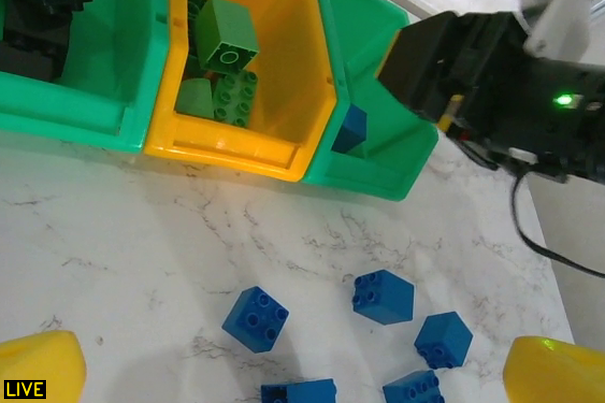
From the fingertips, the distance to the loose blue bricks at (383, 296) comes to 10 inches.
